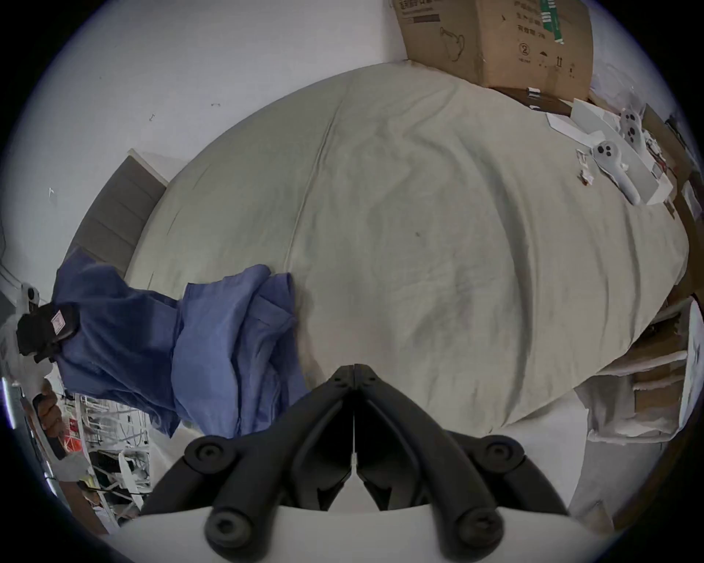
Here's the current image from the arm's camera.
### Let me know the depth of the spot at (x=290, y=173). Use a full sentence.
From the lens, the spot at (x=290, y=173) is about 0.301 m away.

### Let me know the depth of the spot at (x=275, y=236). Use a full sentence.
From the lens, the spot at (x=275, y=236) is about 0.247 m away.

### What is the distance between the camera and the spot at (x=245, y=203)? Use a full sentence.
The spot at (x=245, y=203) lies at roughly 0.309 m from the camera.

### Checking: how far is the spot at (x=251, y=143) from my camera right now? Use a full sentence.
The distance from the camera to the spot at (x=251, y=143) is 0.454 m.

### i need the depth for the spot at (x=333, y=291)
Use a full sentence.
The distance between the lens and the spot at (x=333, y=291) is 0.191 m.

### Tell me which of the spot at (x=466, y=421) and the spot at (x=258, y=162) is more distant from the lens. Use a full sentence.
Out of the spot at (x=466, y=421) and the spot at (x=258, y=162), the one further from the camera is the spot at (x=258, y=162).

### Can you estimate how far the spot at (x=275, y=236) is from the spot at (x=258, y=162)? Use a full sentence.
The actual distance between the spot at (x=258, y=162) and the spot at (x=275, y=236) is close to 0.252 m.

